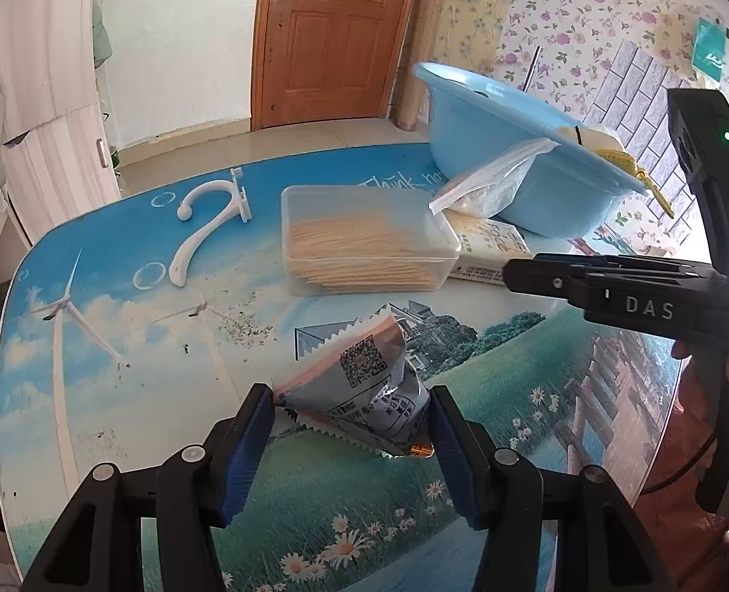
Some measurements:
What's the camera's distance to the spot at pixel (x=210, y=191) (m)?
roughly 0.213 m
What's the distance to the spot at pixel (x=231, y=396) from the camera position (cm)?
roughly 12.2 cm
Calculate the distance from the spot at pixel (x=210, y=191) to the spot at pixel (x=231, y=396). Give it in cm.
roughly 16.1 cm
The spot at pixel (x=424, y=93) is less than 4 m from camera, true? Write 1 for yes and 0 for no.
1
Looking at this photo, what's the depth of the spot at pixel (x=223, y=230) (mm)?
roughly 188 mm
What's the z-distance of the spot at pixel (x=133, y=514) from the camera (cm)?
roughly 5.2 cm
